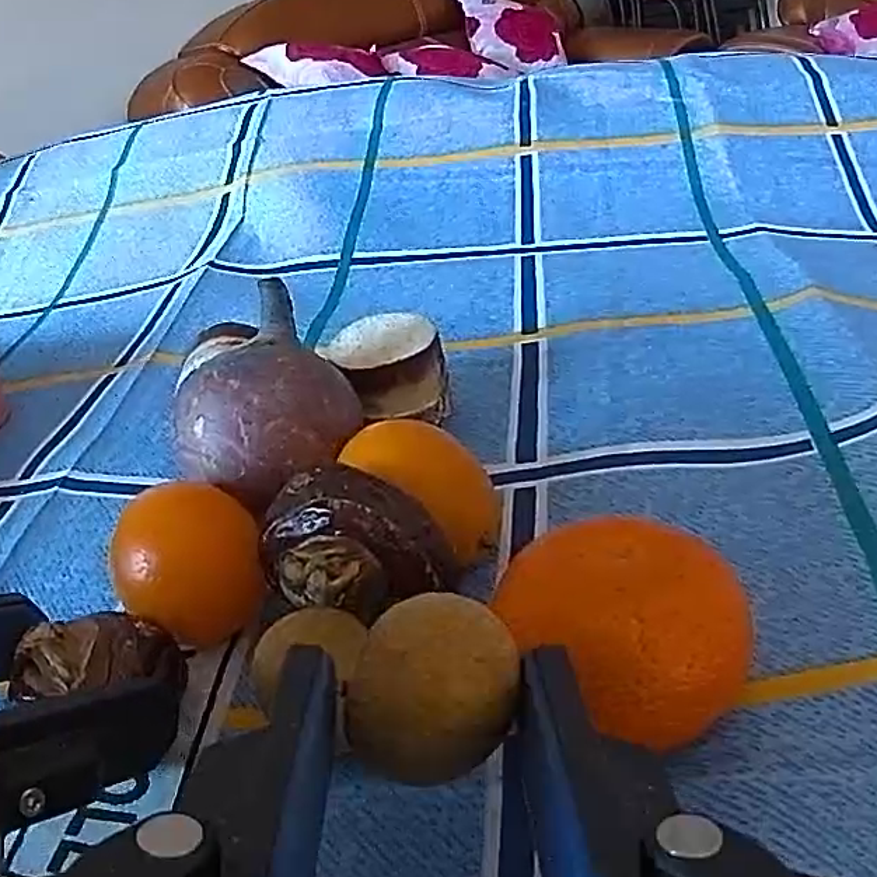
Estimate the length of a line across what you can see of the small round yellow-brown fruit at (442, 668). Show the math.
Real size ≈ 2.7 cm
Edge pixels: (401, 779), (469, 598)
Size in the image = √((469 - 401)² + (779 - 598)²) = 193 px
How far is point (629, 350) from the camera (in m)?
0.262
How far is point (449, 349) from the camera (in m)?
0.291
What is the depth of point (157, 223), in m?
0.426
